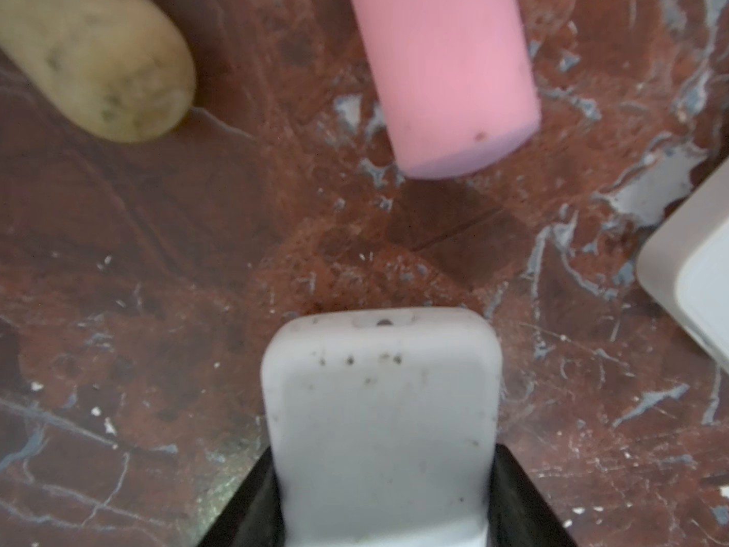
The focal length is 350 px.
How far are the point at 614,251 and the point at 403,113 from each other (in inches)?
2.46

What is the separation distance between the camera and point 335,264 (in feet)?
0.276

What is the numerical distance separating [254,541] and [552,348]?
79 millimetres

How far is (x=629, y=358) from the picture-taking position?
0.287 ft

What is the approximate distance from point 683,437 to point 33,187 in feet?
0.586

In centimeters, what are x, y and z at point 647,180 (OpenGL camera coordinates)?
(6.4, 2.0, -7.4)

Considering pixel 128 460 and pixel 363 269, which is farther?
pixel 128 460

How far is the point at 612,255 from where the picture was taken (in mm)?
79

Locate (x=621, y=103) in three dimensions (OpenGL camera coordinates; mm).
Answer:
(55, 34, -69)

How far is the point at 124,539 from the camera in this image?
4.61 inches

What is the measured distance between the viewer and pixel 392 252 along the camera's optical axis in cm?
8.2

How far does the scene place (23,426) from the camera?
104 millimetres

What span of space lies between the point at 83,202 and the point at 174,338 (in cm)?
3.5

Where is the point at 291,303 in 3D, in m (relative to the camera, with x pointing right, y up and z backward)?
(-0.018, -0.007, -0.088)

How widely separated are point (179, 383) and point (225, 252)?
1.51 inches

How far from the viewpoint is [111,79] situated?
0.055 m

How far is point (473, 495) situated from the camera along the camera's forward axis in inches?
3.15

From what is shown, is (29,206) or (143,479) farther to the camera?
(143,479)

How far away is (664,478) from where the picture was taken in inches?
3.91

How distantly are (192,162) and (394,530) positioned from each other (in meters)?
0.091

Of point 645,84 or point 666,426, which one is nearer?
point 645,84
